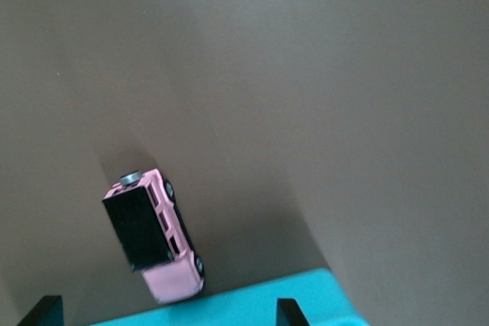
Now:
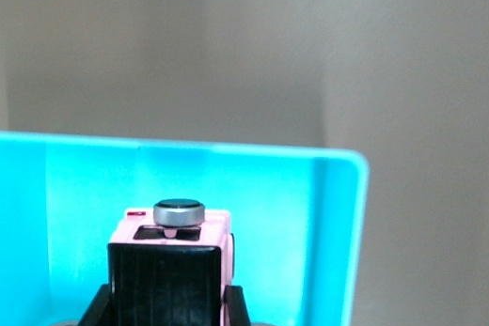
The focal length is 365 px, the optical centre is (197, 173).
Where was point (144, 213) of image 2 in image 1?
moved
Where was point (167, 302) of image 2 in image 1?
moved
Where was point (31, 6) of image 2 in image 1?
[7, 233]
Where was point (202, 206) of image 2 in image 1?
moved
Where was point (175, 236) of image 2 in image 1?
moved
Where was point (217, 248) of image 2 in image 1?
moved
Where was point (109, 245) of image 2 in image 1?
moved
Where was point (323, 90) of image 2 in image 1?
[303, 221]
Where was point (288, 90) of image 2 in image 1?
[270, 232]
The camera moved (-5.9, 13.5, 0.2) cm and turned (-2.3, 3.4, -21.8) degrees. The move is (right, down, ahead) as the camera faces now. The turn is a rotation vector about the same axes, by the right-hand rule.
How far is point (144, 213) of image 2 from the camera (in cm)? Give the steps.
In image 1: it moved, so can't triangulate
Depth by eye ≈ 16.2 cm
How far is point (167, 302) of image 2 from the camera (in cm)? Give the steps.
In image 1: it moved, so can't triangulate
Depth by eye ≈ 12.8 cm
